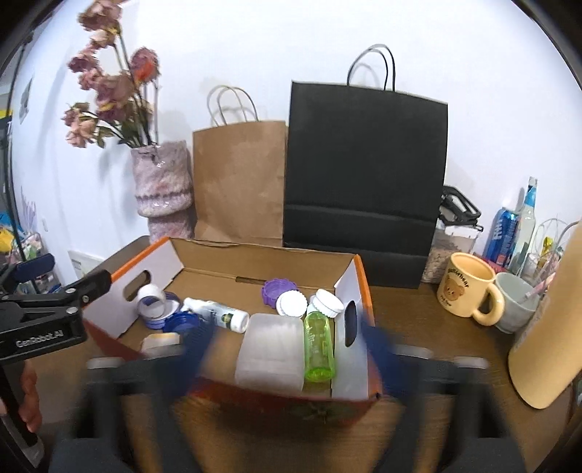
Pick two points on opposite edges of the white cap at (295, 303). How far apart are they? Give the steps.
Real size ≈ 4.0 cm
Endpoints: (276, 303), (307, 303)
Apparent size = 307 - 276 = 31 px
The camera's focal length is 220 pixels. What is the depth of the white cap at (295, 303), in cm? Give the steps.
Depth = focal length * real size / apparent size = 220 * 4.0 / 31 = 28.4 cm
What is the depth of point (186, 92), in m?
0.377
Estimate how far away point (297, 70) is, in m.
0.329
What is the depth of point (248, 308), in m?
0.306
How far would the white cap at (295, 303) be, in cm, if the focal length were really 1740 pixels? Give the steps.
Depth = focal length * real size / apparent size = 1740 * 4.0 / 31 = 224.5 cm
